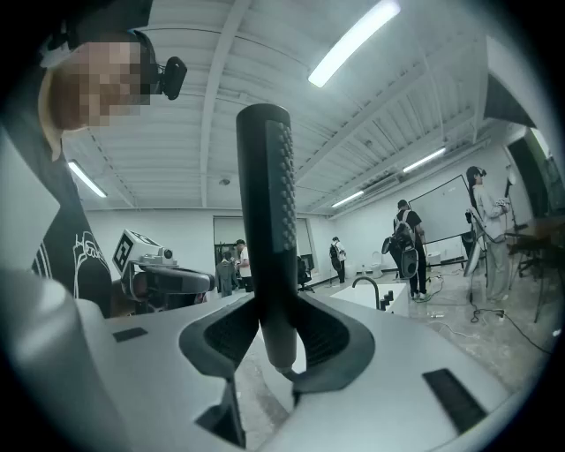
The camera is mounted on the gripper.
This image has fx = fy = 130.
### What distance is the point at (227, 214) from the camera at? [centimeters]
359 cm.

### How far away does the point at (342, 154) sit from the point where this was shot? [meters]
2.29 m.

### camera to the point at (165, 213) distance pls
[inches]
106 in.

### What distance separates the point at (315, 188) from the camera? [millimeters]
3518 mm.

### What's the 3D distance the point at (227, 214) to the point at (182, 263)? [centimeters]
174 cm.

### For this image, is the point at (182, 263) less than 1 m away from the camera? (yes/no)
No.

